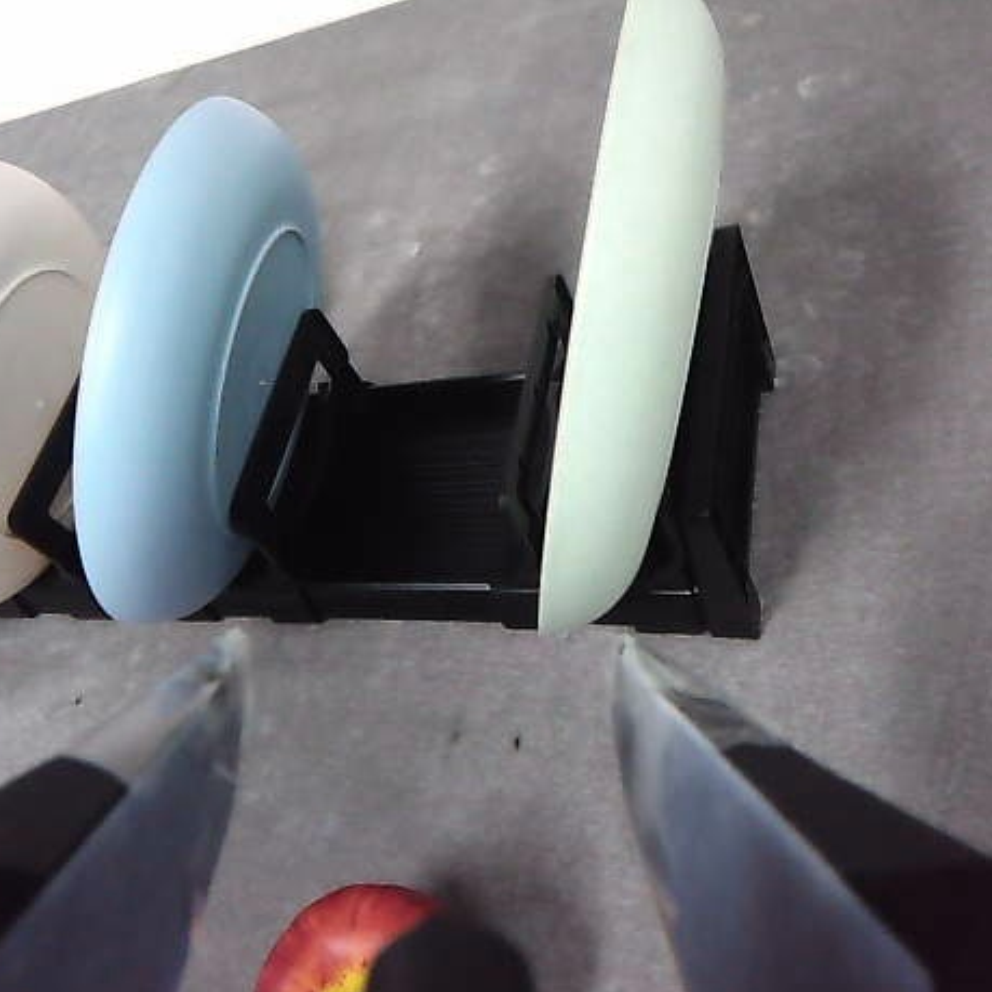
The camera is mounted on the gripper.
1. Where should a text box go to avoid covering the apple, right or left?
Right
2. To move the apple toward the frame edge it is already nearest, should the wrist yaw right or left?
Right
